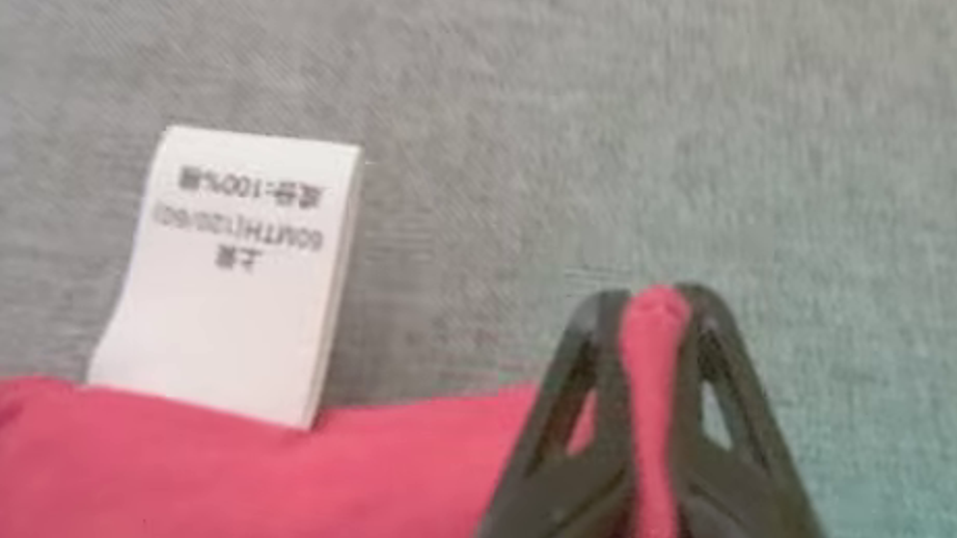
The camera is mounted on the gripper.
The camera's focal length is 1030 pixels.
the white care label depth from viewpoint ... 0.116 m
the white care label span across ... 0.025 m
